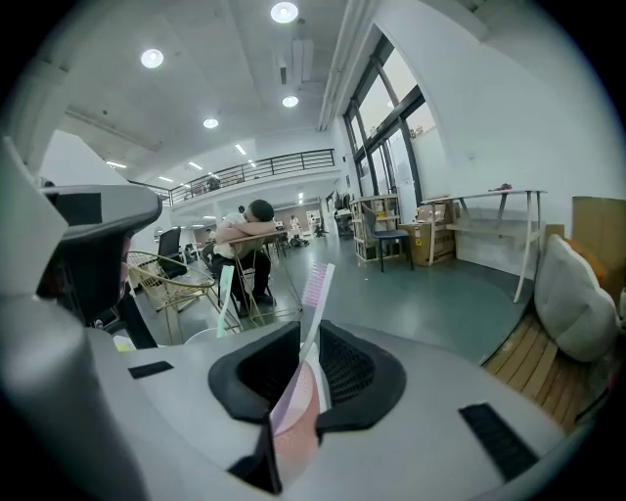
**Question:** Which is closer to where the photo was taken from, the spot at pixel <371, 122> or the spot at pixel <342, 119>? Format: JSON
**Answer:** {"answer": "spot at pixel <371, 122>"}

**Question:** What is the depth value of the spot at pixel <406, 185> (meters)? Format: JSON
**Answer:** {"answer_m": 2.57}

**Question:** How far off is the spot at pixel <406, 185> from the spot at pixel <299, 146> (meters)? Format: JSON
**Answer:** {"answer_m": 4.35}

**Question:** Camera-to-spot at pixel <295, 307> range (meters)? Format: JSON
**Answer:** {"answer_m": 1.15}

**Question:** From the camera's viewpoint, is the spot at pixel <292, 113> closer in than the spot at pixel <348, 296>? Format: JSON
**Answer:** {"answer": false}

**Question:** If I drew a straight line from the spot at pixel <292, 113> to the spot at pixel <371, 122>, how long would it be (meters)? Format: JSON
**Answer:** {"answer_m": 3.02}

**Question:** What's the distance from my viewpoint to the spot at pixel <299, 146> (meters)? Format: JSON
**Answer:** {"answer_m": 5.03}

**Question:** The spot at pixel <342, 119> to the spot at pixel <348, 296>, how far (meters)? Format: JSON
**Answer:** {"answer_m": 5.55}

